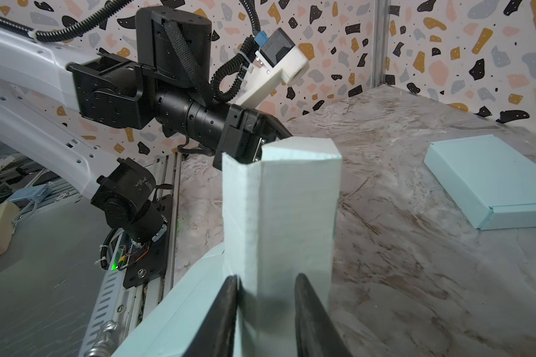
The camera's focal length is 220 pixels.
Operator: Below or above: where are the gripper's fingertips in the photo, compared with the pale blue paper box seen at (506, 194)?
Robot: Below
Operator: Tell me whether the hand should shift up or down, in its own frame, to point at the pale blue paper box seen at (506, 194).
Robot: Down
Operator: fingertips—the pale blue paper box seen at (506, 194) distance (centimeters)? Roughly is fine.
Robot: Approximately 38 cm
